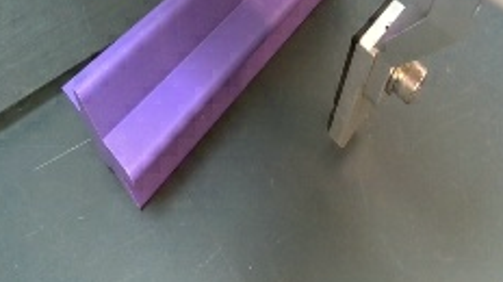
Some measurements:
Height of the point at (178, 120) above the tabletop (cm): 3
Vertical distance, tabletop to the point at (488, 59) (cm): 0
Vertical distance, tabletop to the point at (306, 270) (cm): 0
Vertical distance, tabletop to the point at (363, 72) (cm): 4
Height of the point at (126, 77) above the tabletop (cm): 4
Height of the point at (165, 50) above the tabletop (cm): 3
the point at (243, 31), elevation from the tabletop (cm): 3
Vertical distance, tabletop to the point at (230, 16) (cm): 3
